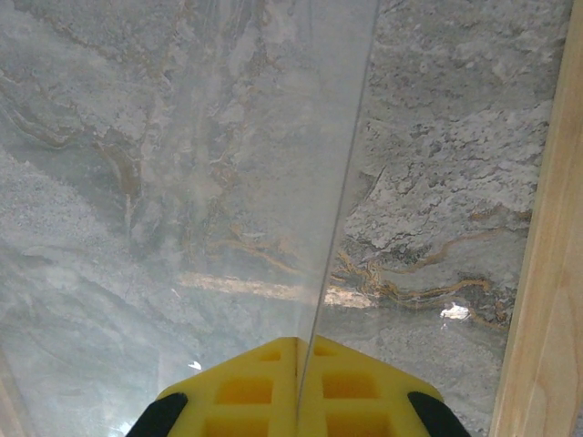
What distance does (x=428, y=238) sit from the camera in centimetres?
13.2

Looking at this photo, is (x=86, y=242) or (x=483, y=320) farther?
(x=86, y=242)

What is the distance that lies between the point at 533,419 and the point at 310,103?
0.462 ft

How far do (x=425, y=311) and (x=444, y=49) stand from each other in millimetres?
96

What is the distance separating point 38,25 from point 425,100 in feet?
0.516

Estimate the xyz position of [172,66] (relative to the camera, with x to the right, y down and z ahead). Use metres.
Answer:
(-0.046, -0.059, 0.136)

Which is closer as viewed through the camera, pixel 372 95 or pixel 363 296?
pixel 372 95

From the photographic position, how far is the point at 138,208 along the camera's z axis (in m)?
0.165

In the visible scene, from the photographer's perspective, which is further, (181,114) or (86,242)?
(86,242)

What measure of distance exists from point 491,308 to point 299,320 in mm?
78

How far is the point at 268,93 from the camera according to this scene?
0.425ft

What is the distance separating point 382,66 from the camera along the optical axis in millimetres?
116

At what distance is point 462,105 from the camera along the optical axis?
0.114 meters

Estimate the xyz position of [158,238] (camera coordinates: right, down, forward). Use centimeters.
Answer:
(-6.4, 0.9, 16.8)

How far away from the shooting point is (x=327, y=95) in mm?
124

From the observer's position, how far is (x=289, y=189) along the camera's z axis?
0.461 feet

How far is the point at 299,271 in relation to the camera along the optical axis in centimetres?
15.2
